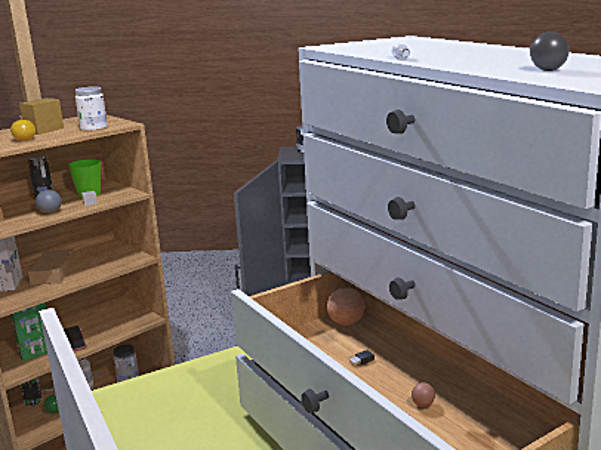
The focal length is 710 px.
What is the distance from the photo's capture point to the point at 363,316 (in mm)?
1108

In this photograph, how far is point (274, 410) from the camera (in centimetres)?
98.1

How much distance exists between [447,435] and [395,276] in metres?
0.203

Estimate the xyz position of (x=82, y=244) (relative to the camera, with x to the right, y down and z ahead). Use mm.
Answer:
(-704, 66, 2392)

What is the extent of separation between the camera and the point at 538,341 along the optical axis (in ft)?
2.318

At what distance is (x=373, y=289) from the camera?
0.948 metres

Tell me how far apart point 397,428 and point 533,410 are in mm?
218

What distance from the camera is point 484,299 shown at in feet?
2.500

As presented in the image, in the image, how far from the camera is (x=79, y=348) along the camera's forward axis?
219.4 cm

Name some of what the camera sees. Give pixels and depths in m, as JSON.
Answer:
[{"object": "ball", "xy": [549, 51], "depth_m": 0.697}]

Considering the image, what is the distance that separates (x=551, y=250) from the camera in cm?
66.4

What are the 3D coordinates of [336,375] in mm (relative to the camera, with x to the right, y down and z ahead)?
(42, 171, 811)

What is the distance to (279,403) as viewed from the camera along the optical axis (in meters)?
0.962
